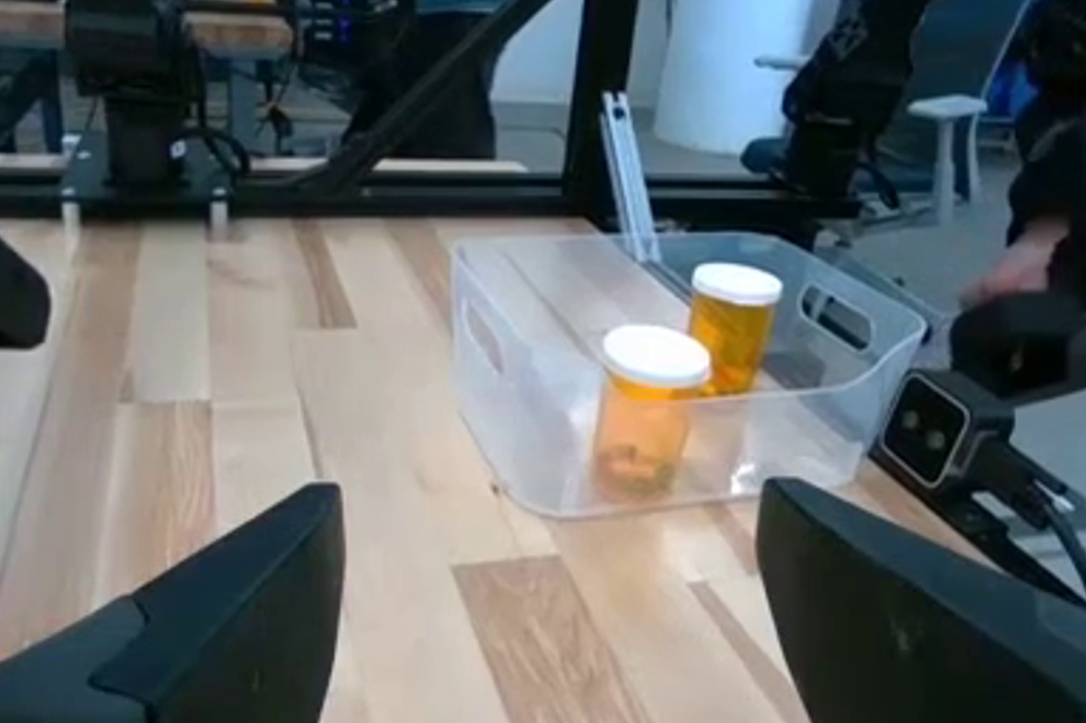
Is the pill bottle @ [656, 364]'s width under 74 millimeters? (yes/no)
yes
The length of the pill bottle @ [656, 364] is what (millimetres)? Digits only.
75
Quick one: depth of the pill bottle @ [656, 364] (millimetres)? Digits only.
386
